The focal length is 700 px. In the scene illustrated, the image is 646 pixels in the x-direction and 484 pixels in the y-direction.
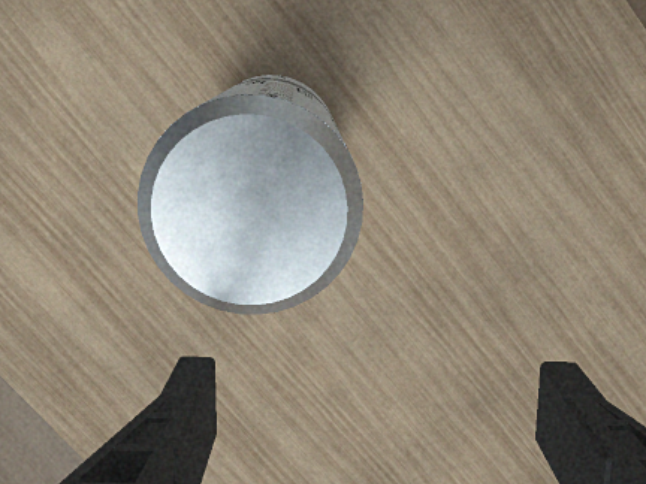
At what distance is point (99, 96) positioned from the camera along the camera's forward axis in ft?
0.923

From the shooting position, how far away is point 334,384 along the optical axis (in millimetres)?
319

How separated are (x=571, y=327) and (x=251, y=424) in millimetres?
151

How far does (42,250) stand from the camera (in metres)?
0.298

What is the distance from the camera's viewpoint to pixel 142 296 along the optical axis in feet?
1.001

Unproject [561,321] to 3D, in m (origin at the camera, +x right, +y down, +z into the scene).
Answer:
(0.106, 0.036, 0.315)

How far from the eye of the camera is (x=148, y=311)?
30.7cm

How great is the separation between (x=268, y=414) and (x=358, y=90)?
15.1cm

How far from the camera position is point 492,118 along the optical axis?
0.289 meters

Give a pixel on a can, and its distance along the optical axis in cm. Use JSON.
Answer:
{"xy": [251, 199], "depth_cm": 15.9}

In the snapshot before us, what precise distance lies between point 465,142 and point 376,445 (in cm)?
14.5

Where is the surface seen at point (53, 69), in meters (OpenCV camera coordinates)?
(-0.109, -0.070, 0.278)

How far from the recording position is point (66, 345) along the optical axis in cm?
31.0

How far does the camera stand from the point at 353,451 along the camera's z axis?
1.079 ft
